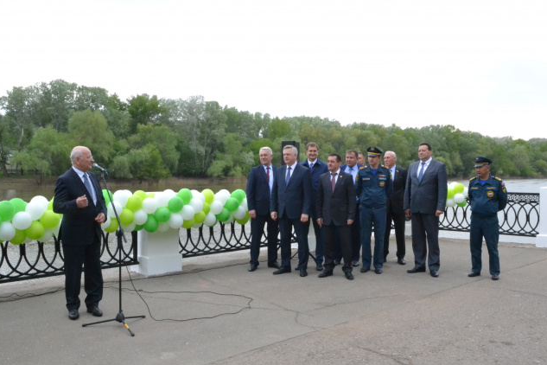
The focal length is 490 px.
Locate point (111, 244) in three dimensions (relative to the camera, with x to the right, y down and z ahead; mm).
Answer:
(-4553, 1732, 13961)

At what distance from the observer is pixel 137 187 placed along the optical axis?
4763 cm

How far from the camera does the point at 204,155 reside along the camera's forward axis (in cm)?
5689

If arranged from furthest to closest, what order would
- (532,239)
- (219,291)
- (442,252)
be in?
1. (532,239)
2. (442,252)
3. (219,291)

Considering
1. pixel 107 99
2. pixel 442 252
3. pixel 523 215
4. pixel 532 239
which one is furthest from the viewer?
pixel 107 99

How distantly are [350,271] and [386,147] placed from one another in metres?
61.2

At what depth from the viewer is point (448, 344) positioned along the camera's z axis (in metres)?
4.07

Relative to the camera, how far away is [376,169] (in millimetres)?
7251

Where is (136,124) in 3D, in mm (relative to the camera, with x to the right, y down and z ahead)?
(-17822, -7511, 64793)

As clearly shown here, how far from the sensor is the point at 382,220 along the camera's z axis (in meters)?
7.15

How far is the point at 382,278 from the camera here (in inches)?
266

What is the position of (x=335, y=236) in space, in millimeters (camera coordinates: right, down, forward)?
(901, 781, 7122)

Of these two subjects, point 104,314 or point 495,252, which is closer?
point 104,314

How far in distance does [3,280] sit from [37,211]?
2.99 ft

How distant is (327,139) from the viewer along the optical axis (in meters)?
65.2

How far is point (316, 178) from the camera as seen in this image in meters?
7.47

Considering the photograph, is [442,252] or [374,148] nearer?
[374,148]

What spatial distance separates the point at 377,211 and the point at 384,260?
121cm

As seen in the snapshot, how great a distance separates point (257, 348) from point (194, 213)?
3311mm

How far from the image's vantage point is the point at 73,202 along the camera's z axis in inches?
187

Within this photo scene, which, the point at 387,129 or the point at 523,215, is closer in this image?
the point at 523,215

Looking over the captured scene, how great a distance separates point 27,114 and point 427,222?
56632 mm

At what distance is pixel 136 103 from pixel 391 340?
65792 mm
